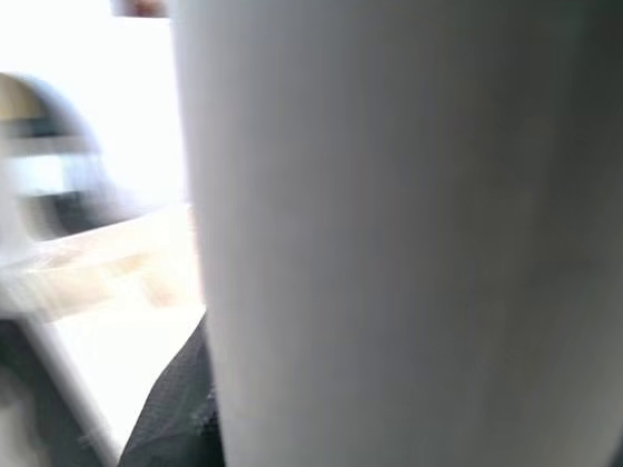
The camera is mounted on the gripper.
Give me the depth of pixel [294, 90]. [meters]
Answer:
I'd estimate 0.047 m.
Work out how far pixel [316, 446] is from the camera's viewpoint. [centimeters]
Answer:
It's roughly 6.3 cm from the lens.
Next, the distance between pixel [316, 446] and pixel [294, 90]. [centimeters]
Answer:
Roughly 4.8 cm in a straight line.
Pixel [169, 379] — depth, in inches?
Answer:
Around 2.6 in.
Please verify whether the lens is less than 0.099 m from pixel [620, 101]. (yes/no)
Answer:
Yes.
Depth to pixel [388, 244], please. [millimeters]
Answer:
It's about 50 mm away.
